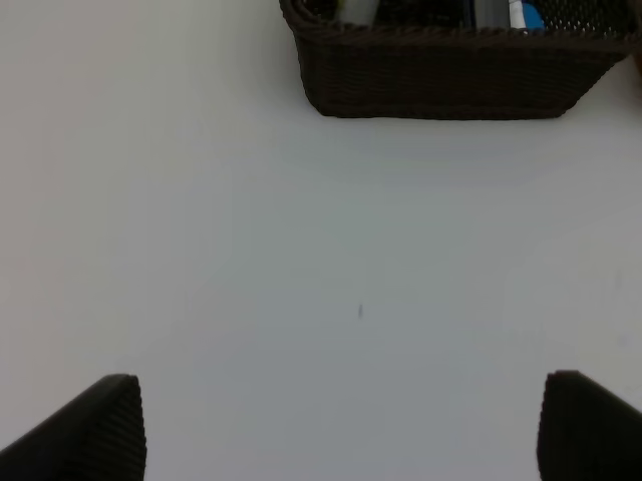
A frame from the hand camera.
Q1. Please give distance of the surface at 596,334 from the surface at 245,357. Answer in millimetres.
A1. 243 mm

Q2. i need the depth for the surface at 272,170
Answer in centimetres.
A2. I'd estimate 48.5 cm.

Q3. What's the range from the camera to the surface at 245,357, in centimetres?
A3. Somewhere near 38.1 cm.

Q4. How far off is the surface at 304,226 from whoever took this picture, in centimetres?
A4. Around 45.3 cm.

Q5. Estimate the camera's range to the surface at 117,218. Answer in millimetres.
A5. Maybe 436 mm.

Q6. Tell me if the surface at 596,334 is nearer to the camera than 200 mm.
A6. nope

